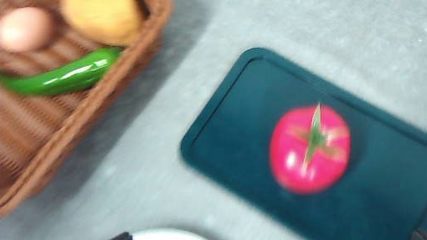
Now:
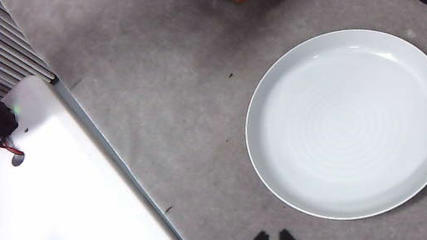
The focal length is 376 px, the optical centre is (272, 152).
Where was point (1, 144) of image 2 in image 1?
out of view
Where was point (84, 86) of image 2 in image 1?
out of view
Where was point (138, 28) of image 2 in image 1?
out of view
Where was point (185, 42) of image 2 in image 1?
out of view
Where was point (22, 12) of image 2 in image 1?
out of view
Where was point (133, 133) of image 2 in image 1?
out of view
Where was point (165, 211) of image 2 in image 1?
out of view
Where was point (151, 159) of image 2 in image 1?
out of view
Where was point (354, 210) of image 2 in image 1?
out of view
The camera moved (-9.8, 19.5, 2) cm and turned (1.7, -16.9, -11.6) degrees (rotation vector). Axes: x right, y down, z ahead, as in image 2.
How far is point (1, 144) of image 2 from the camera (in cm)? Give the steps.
Match in image 1: out of view, so can't triangulate
Estimated depth: about 46.9 cm
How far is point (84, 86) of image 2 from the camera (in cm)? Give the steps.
Match in image 1: out of view, so can't triangulate
Estimated depth: about 47.4 cm
